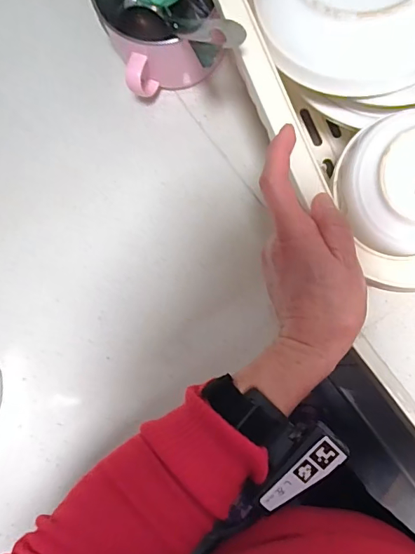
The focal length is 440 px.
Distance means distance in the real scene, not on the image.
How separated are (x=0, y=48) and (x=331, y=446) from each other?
53.8 centimetres

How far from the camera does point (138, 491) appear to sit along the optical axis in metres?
0.243

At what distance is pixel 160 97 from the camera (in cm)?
50.5

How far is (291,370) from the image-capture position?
267 mm

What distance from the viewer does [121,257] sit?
0.478m

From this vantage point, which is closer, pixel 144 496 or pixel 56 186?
pixel 144 496

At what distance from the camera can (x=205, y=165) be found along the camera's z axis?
485 mm

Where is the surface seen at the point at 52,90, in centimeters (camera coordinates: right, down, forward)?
(-16.2, -19.5, 52.7)

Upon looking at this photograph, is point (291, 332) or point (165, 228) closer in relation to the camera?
point (291, 332)

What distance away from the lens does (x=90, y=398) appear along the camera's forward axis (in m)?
0.447

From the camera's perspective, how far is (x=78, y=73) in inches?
20.65

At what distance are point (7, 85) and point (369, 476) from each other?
1.123 m

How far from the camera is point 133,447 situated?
0.859 ft

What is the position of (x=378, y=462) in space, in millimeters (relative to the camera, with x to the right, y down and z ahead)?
(462, 501, 1082)

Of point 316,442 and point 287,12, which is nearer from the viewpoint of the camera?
point 316,442

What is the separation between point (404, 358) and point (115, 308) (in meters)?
0.300

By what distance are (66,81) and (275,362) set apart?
0.411m

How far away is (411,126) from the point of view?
0.286m

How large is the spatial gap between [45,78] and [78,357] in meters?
0.304

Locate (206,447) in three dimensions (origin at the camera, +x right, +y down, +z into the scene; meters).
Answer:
(0.000, 0.102, 0.251)

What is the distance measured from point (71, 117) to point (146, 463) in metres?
0.400

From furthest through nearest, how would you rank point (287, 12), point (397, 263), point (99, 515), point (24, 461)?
point (24, 461), point (287, 12), point (397, 263), point (99, 515)

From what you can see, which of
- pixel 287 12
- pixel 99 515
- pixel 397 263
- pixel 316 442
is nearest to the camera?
pixel 99 515
